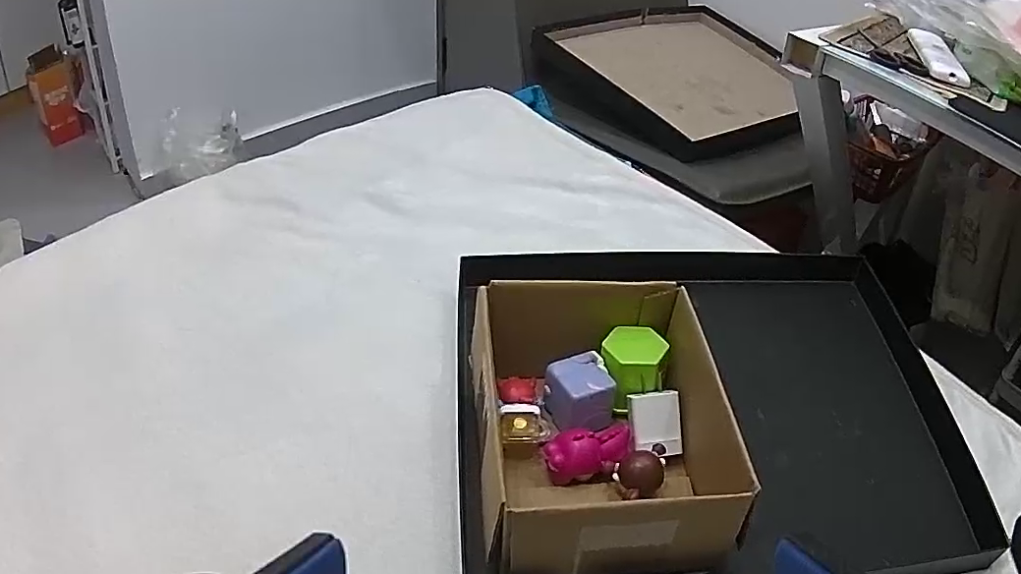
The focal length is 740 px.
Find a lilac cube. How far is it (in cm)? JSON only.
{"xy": [581, 392], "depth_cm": 53.0}
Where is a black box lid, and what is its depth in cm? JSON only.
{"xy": [669, 78], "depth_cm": 109.6}
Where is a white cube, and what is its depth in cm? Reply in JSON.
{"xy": [656, 419], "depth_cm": 53.9}
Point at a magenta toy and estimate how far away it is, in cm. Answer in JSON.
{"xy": [586, 451], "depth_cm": 51.4}
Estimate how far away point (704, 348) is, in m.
0.511
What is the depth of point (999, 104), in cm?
60.1
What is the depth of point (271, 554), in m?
0.472
